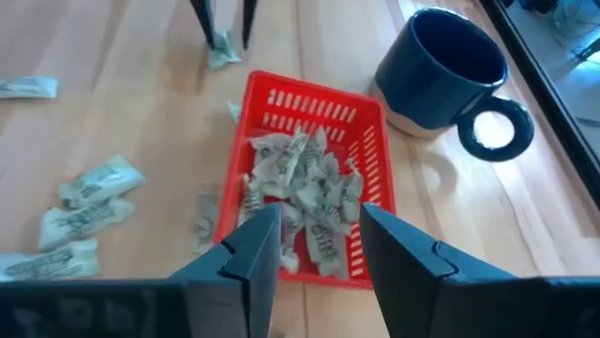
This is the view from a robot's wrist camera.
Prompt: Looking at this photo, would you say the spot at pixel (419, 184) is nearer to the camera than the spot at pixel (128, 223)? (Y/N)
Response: N.

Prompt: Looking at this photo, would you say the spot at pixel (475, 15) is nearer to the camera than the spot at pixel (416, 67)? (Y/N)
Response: N.

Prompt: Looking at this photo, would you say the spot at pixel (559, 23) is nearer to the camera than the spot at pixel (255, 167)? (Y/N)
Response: N.

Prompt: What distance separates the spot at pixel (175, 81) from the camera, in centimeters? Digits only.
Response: 28.0

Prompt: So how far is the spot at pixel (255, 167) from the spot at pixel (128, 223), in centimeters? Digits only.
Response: 9.6

